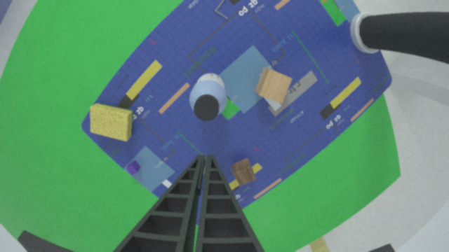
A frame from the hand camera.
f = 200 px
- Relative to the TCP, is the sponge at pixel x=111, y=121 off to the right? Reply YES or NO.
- NO
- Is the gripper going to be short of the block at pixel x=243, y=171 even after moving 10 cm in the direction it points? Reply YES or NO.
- YES
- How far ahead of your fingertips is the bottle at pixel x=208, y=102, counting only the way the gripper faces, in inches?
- around 4.7 in
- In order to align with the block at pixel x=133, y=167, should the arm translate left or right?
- left
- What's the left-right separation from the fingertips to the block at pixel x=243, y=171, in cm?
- right: 5.2 cm
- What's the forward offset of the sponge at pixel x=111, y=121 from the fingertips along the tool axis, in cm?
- around 22.8 cm
